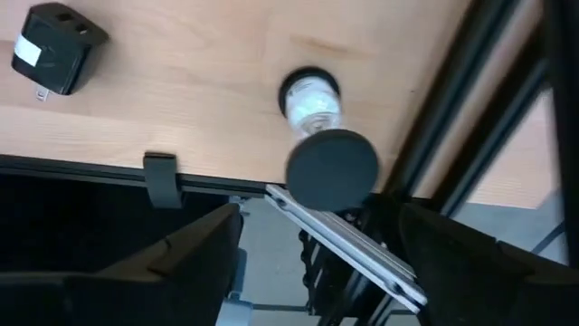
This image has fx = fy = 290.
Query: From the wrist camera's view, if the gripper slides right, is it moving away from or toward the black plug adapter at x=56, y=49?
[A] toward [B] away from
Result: B
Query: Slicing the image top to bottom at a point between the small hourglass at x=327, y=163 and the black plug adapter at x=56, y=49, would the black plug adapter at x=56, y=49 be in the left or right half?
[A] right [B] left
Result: B
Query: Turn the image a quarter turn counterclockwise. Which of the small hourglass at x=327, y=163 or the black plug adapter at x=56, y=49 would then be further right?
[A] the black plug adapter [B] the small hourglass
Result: B
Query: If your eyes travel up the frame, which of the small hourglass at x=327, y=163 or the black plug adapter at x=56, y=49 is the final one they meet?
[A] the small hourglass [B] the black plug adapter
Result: B
